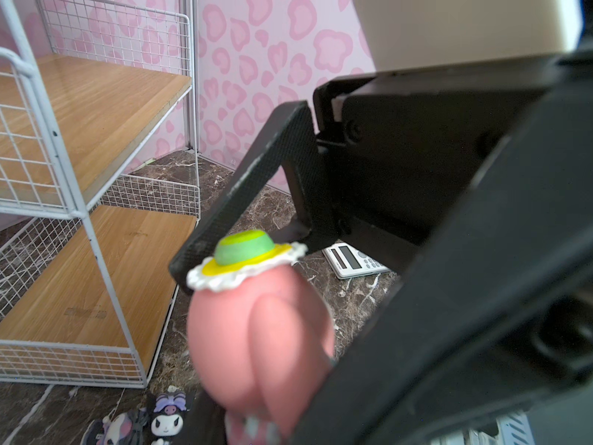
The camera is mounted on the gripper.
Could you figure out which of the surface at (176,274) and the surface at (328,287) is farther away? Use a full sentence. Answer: Of the surface at (176,274) and the surface at (328,287), the more remote from the camera is the surface at (328,287).
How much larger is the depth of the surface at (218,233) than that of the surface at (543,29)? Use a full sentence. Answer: The depth offset of the surface at (218,233) relative to the surface at (543,29) is 3.2 centimetres.
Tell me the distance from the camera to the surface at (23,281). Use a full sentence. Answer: The distance from the camera to the surface at (23,281) is 32.9 centimetres.
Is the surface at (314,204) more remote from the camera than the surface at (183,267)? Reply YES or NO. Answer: YES
